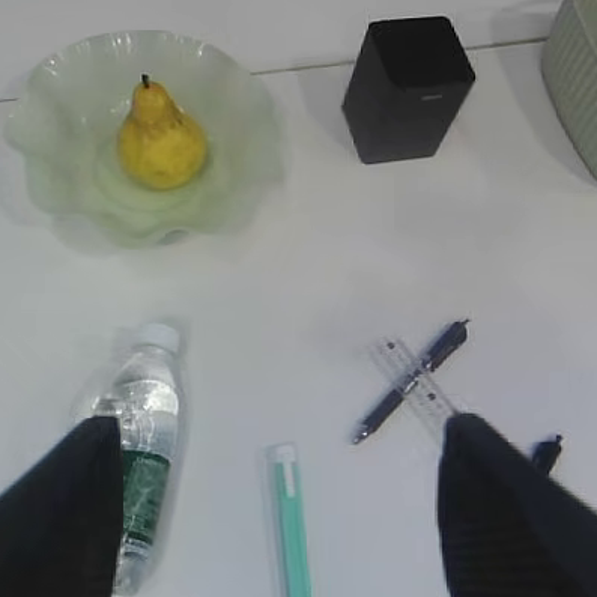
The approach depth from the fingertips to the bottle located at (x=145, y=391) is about 340mm.
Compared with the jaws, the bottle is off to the left.
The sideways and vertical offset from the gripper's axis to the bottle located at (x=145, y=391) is 89mm to the left and 184mm down.
